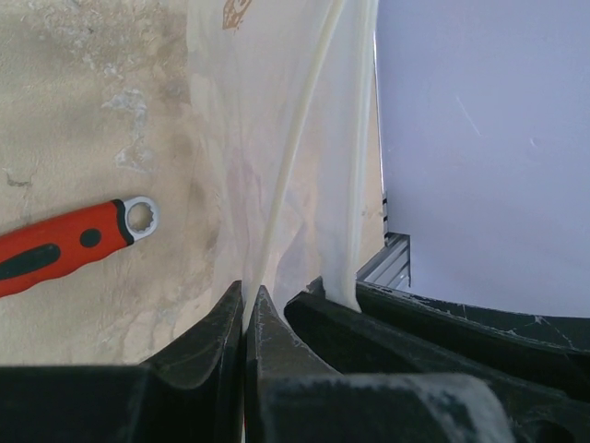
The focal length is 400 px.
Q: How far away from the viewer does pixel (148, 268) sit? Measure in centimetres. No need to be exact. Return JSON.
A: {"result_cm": 30}
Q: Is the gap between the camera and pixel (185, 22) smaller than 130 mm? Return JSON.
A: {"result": false}
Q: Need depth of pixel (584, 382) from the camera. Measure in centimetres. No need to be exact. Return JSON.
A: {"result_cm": 11}
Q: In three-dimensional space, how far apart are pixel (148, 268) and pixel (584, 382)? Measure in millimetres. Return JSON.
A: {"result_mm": 267}
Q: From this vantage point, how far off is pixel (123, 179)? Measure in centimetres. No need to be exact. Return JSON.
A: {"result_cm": 27}
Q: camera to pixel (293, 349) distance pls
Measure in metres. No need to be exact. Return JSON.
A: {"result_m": 0.08}
